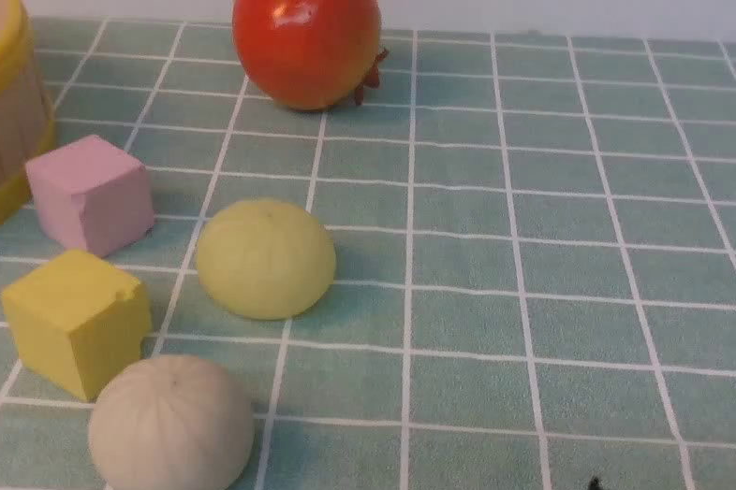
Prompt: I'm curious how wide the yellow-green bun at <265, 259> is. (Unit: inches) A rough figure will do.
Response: approx. 2 inches

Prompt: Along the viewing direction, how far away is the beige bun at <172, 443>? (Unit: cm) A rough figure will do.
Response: approx. 26 centimeters

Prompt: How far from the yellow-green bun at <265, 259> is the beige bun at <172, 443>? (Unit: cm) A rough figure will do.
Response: approx. 10 centimeters

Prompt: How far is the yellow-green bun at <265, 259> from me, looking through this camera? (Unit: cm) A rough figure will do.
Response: approx. 32 centimeters

